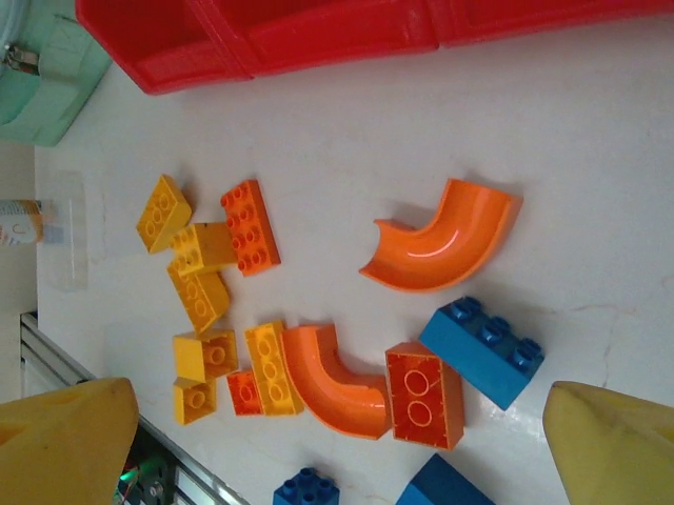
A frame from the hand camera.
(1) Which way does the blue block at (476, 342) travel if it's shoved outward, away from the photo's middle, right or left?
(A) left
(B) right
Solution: (B)
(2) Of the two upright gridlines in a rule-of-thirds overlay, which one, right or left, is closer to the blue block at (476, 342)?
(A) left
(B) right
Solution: (B)
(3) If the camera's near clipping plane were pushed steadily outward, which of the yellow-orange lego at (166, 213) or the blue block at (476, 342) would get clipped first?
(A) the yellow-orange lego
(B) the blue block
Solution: (B)
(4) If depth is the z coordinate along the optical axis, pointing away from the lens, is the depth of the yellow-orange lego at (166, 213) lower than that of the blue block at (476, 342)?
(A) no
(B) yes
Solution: (A)
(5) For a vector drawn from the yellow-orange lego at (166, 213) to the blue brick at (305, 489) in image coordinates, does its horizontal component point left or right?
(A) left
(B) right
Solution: (B)
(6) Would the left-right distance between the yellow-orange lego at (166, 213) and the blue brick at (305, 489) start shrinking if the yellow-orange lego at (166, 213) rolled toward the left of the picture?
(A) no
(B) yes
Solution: (A)
